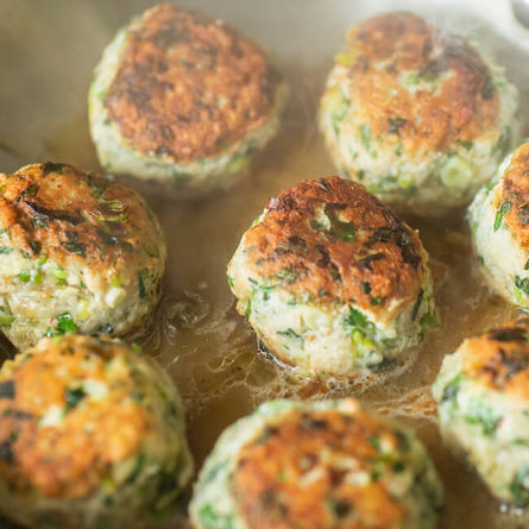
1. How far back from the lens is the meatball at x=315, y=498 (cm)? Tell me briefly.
About 36.8 cm.
